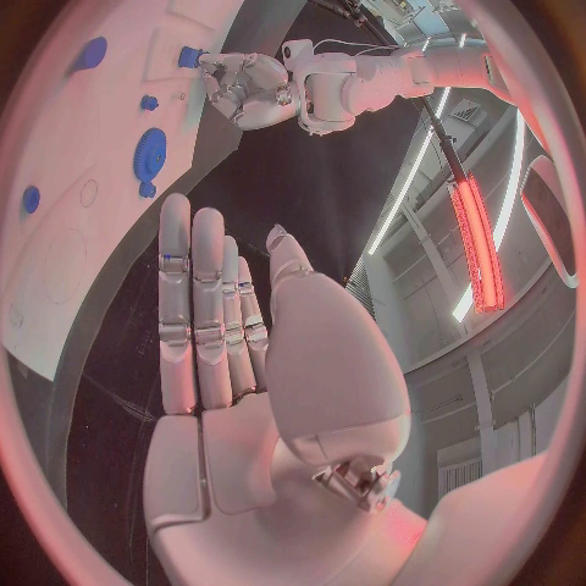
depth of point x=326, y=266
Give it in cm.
136.0 cm
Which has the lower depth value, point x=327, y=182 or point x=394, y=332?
Point x=327, y=182
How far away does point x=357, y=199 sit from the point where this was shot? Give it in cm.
111.6 cm
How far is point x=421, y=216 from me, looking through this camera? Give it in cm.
231.1 cm
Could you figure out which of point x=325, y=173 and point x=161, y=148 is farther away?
Point x=325, y=173
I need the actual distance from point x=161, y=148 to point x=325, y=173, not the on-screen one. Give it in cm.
107.1 cm
